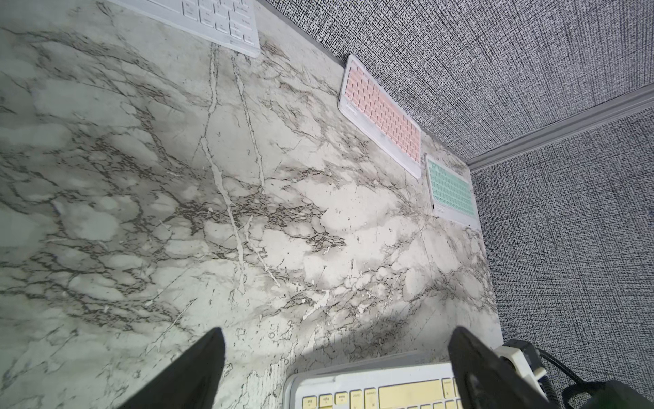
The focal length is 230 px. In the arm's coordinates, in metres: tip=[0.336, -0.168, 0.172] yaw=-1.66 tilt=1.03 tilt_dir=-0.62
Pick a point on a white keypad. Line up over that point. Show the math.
White keypad: pixel (219, 21)
Where the gripper would land: (221, 318)
Error right in the picture ≈ -0.057 m
Error up in the picture ≈ 0.317 m
Picture right, in the arm's axes = (cos(yaw), sin(yaw)) = (cos(-1.66), sin(-1.66)) = (-0.089, -0.996)
Picture up, in the arm's axes = (-sin(yaw), cos(yaw)) = (0.996, -0.089)
Move = error right × picture right + error up × picture up = -0.057 × (-0.089, -0.996) + 0.317 × (0.996, -0.089) = (0.321, 0.029) m
Goal = tip + move = (0.336, -0.168) + (0.321, 0.029) = (0.657, -0.139) m
Distance to move = √(0.321² + 0.029²) = 0.322 m
Lined up before the move (within 0.02 m)? 0.322 ≥ 0.02, so no
